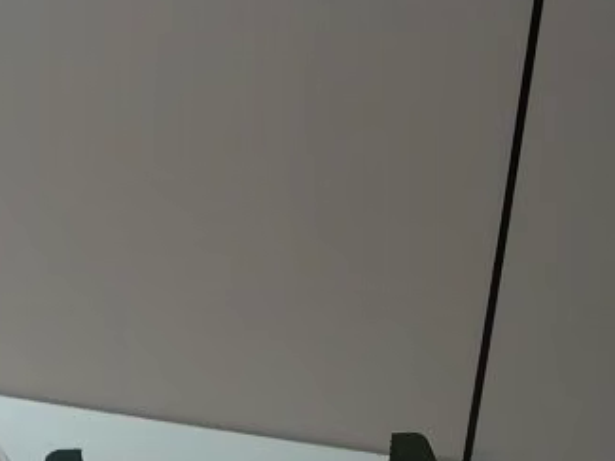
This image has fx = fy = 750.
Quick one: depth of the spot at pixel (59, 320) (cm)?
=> 44
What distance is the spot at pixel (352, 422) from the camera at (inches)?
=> 17
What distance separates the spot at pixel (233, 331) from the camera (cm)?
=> 43
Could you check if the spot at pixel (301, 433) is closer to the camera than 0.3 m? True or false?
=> False.
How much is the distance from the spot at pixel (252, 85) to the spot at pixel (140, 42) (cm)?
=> 6
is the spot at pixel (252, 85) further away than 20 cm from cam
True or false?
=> True.
